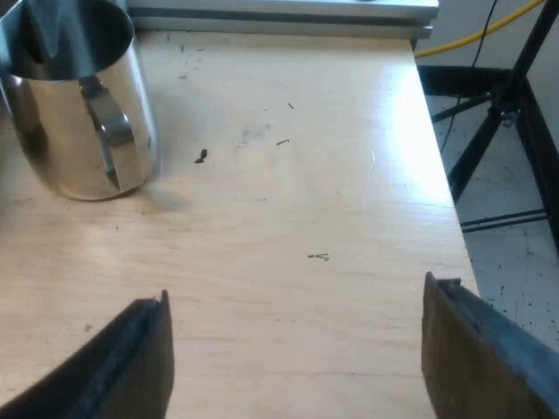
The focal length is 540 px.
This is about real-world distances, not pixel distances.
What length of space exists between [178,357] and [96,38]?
18.5cm

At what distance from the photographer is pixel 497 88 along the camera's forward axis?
0.942 m

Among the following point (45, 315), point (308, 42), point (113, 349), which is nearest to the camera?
point (113, 349)

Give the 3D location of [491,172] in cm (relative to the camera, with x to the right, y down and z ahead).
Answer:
(54.5, -9.5, 140.2)

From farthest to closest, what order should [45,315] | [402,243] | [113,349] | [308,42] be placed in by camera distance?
[308,42] → [402,243] → [45,315] → [113,349]

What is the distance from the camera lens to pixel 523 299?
1188 millimetres

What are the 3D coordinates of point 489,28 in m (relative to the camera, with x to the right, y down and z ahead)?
(0.335, -0.289, 0.876)

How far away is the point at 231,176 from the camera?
0.353 m

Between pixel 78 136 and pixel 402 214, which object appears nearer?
pixel 78 136

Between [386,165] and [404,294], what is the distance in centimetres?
9.9

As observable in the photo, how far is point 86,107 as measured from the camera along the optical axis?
0.890 feet

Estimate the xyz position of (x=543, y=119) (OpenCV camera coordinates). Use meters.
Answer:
(0.716, -0.245, 1.486)

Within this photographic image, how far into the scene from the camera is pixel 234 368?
275 mm

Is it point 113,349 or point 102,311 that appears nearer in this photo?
point 113,349

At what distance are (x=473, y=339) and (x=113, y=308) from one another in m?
0.235

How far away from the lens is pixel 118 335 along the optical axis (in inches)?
3.57

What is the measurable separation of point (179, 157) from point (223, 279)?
0.321ft

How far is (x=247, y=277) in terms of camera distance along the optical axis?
0.307 metres

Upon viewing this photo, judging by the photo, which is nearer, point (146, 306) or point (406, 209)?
point (146, 306)

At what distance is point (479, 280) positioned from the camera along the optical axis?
47.69 inches

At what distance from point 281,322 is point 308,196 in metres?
0.090

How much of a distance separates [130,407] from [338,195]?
27.1 cm

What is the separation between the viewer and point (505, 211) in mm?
1326
